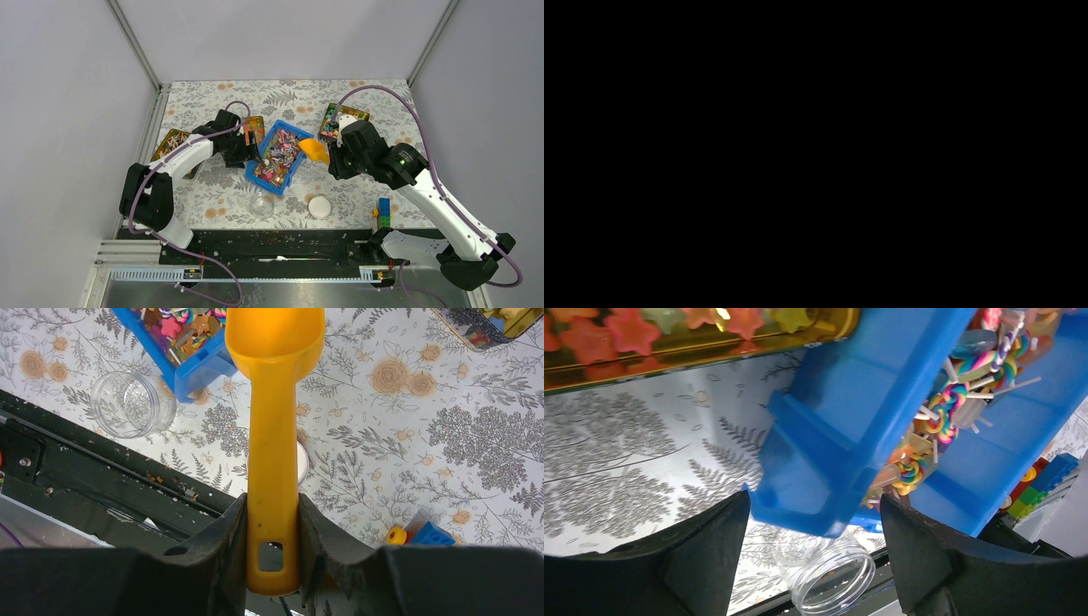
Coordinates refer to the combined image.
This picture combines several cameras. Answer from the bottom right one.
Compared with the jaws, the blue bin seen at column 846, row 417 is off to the right.
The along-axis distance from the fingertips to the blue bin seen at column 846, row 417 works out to 2.0cm.
